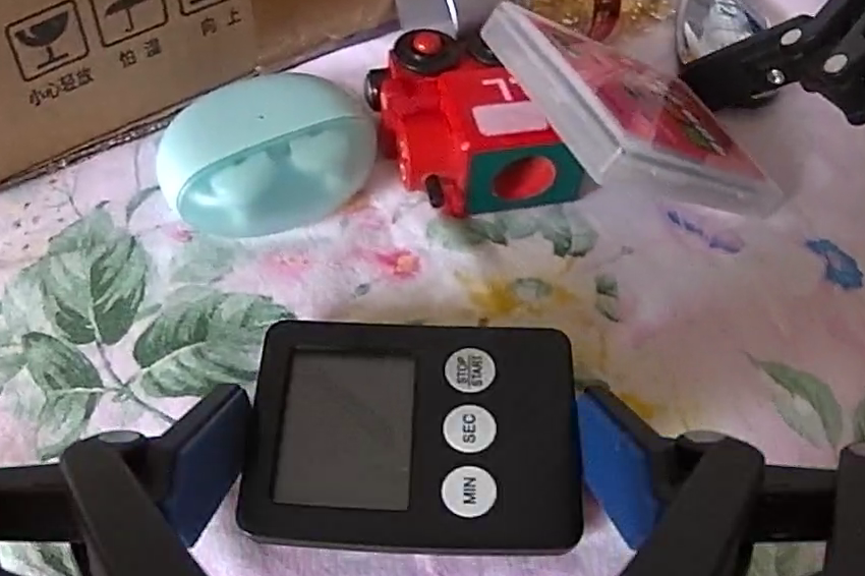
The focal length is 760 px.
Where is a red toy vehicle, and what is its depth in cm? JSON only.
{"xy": [465, 136], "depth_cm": 18.8}
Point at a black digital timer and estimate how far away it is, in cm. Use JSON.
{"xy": [392, 439], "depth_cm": 14.6}
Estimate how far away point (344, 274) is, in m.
0.191
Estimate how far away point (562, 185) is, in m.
0.203
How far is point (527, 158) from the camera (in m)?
0.194
